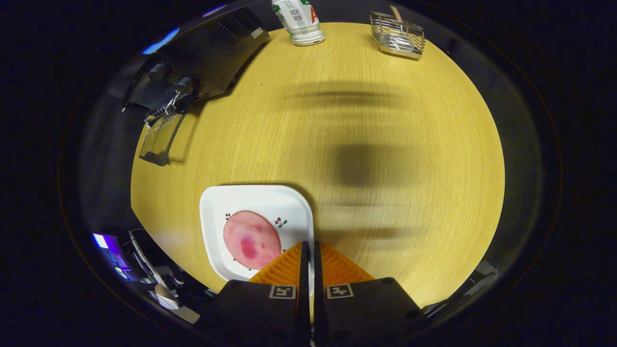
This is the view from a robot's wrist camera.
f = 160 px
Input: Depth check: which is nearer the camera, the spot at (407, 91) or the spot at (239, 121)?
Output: Closer: the spot at (407, 91)
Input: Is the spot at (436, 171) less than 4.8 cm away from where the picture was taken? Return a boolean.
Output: false
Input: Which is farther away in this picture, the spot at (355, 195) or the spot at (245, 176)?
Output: The spot at (245, 176) is further.
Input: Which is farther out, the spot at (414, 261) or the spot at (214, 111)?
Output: The spot at (214, 111), I'd say.
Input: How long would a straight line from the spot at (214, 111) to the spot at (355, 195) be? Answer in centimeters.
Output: My estimate is 27.2 cm.
